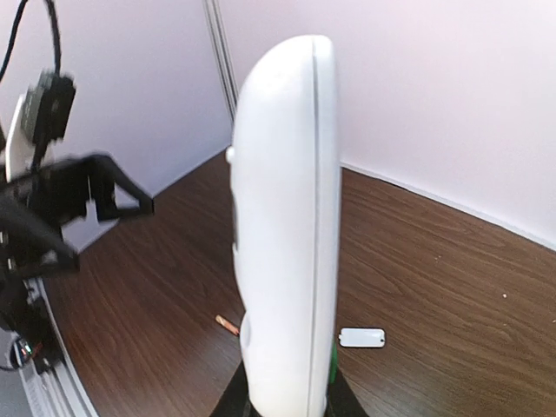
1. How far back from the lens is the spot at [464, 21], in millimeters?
~361 mm.
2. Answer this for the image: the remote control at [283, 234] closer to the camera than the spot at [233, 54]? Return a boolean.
True
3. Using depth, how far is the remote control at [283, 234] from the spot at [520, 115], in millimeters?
~559 mm.
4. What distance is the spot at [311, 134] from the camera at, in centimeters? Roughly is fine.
~4 cm.
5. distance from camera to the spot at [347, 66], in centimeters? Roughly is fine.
~57 cm.
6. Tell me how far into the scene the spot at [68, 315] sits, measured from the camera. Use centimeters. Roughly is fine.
~45 cm.
